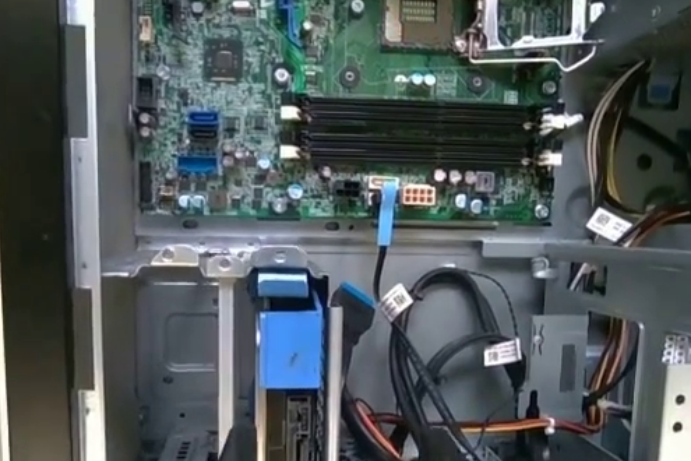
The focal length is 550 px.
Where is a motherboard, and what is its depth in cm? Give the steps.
Location: (306, 78)
Edge pixels: (136, 87), (557, 87)
Span in the image = 557 - 136 = 421 px
Real span ≈ 24.1 cm
Depth = focal length × real span / span in the image = 550 × 24.1 / 421 = 31.5 cm
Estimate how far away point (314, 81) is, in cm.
31.2
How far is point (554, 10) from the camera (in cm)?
30.6
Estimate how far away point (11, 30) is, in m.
0.153
